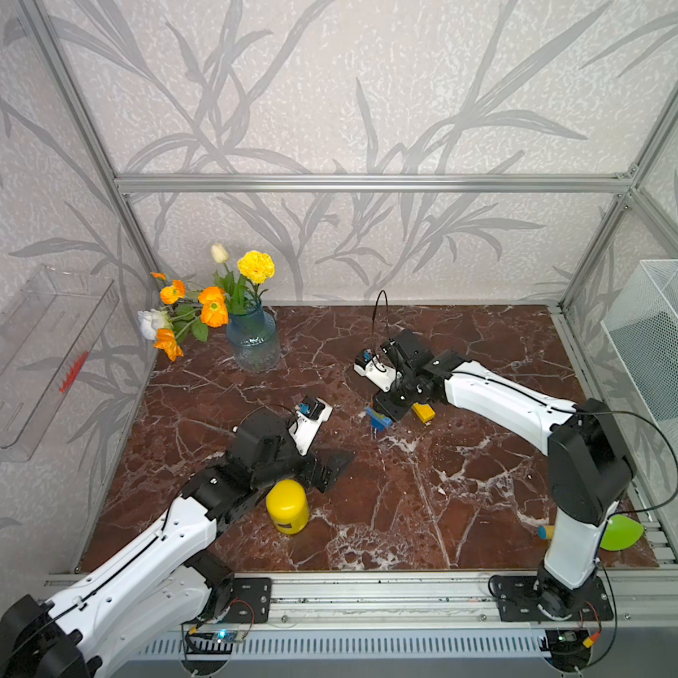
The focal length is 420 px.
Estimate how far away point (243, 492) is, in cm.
58.0
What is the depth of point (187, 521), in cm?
52.8
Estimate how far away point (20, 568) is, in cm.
72.0
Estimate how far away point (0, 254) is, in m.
0.681
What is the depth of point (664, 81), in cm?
82.1
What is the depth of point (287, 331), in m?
1.172
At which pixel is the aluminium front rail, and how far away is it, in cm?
(340, 602), 76.4 cm
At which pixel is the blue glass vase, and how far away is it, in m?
(255, 342), 0.993 m
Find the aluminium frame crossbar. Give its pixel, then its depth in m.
(590, 183), 0.955 m
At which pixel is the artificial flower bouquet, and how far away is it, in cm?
(183, 311), 83.8 cm
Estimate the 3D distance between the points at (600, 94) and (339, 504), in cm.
99.5
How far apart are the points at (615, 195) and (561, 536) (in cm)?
81.3
